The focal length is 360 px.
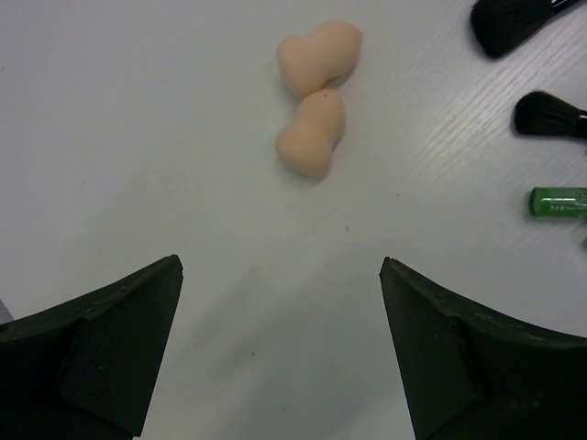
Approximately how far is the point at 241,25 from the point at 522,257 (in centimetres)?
25.4

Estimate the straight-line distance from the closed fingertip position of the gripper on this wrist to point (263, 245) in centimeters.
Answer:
12.5

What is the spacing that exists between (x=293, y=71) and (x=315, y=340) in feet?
0.612

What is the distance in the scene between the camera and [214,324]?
0.945 feet

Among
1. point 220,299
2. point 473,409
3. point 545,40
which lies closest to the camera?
point 473,409

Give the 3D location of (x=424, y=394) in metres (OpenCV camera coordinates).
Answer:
(0.037, 0.050, 0.103)

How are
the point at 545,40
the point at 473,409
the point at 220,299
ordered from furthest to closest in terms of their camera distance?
the point at 220,299 → the point at 545,40 → the point at 473,409

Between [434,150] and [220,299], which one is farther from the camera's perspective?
[220,299]

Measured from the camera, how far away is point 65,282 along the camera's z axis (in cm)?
33.2

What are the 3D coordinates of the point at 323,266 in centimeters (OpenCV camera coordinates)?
(1.9, 3.3, 26.0)

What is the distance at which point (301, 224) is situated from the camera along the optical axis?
263 mm

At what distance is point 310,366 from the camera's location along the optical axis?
0.266 metres

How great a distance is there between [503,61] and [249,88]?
17.1 centimetres

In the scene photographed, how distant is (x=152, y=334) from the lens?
120 millimetres

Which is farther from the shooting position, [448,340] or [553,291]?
[553,291]

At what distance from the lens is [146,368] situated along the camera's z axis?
0.116m

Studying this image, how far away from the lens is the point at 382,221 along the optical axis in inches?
9.68

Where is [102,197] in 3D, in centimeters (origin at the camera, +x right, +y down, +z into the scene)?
(-17.2, -2.0, 31.5)

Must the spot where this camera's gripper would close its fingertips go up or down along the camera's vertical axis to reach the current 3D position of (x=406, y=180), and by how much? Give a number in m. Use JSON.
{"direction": "up", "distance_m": 0.046}

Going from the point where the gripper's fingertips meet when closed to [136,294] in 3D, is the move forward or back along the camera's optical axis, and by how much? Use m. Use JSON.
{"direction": "back", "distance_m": 0.042}

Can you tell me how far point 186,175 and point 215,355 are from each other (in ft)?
0.482

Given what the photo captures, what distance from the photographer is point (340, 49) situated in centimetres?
22.3

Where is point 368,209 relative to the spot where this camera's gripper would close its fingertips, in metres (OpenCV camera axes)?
(0.056, -0.026, 0.099)

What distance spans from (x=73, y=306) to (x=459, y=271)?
0.216 metres

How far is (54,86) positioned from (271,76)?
0.213 meters

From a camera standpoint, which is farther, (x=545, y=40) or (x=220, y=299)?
(x=220, y=299)

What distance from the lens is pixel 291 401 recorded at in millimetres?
272
